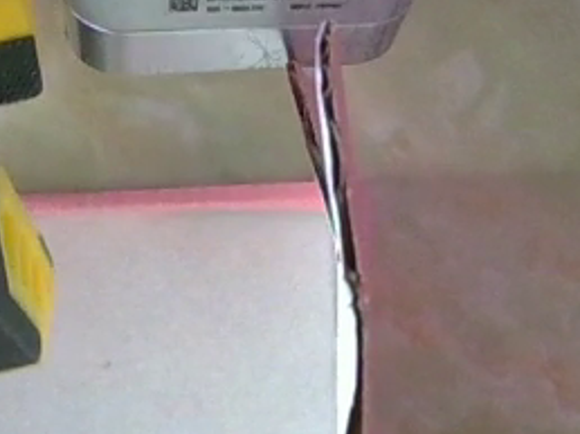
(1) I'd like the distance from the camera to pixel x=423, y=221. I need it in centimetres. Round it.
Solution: 25
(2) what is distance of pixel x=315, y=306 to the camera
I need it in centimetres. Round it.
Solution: 25
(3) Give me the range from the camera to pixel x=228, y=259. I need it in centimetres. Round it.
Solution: 24
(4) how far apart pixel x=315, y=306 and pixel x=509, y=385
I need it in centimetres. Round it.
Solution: 6
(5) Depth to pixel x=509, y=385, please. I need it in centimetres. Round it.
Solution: 25
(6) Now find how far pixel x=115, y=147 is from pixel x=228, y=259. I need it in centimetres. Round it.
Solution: 4
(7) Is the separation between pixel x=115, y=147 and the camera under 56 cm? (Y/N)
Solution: Y.
